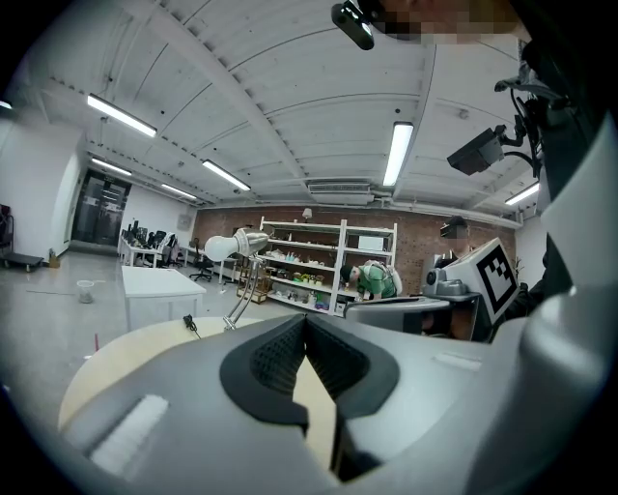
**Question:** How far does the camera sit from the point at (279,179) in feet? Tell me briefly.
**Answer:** 11.2 feet or so.

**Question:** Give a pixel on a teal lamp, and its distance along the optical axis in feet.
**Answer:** I can't answer that: there isn't a teal lamp in the photo.

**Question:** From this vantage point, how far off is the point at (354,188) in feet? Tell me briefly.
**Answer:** Maybe 9.3 feet.

